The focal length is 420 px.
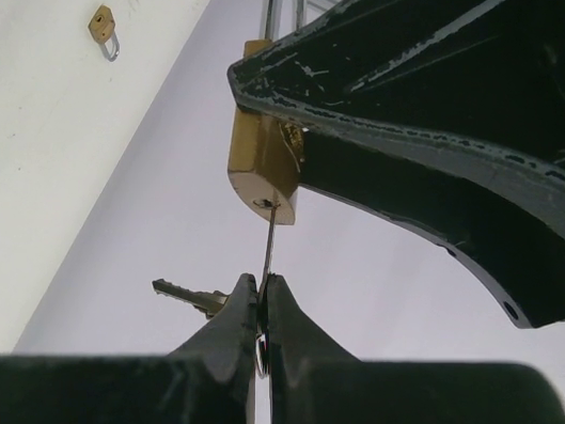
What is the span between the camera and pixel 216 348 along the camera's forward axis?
3.09 inches

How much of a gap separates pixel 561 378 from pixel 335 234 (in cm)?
50.4

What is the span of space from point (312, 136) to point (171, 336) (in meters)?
0.58

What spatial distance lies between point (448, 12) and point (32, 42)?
14.39 inches

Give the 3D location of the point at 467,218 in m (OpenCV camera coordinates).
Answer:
(0.071, 0.003, 0.161)

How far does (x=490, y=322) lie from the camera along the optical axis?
768 mm

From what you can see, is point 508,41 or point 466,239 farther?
point 466,239

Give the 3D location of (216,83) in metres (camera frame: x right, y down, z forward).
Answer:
(-0.120, -0.232, 0.758)

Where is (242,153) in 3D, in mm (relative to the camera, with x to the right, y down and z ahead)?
(-12, -17, 122)

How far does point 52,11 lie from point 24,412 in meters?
0.42

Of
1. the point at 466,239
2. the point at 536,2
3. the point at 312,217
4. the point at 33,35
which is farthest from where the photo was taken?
the point at 312,217

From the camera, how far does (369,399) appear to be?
32 millimetres

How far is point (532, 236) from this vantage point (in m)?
0.15

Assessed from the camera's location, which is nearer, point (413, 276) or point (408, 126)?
point (408, 126)

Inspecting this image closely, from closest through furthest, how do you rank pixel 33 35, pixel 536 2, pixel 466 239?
pixel 536 2 < pixel 466 239 < pixel 33 35

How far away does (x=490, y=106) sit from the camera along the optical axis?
10.4 centimetres

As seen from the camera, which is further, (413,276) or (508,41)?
(413,276)

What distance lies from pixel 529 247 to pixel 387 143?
8.7 cm

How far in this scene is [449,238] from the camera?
161 millimetres

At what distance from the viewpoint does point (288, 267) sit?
2.354ft

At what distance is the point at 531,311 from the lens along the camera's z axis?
0.15 m

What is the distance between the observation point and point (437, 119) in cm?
10.6

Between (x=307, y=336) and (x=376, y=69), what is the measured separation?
7.0 centimetres
